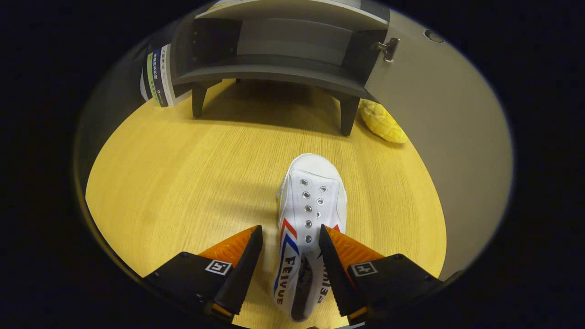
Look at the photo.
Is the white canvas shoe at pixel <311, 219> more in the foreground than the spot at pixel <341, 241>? No
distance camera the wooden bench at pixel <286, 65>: About 0.207 meters
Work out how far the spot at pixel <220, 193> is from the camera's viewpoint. About 0.175 meters
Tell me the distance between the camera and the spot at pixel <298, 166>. About 0.165 meters
